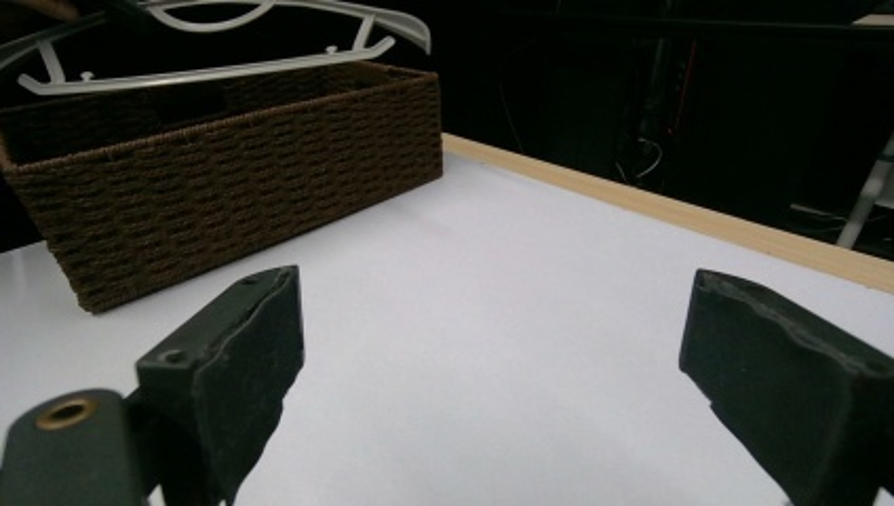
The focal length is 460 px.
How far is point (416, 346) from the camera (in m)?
0.316
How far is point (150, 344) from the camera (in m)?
0.335
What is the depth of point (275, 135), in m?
0.402
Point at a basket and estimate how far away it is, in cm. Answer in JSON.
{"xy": [169, 178], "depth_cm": 36.0}
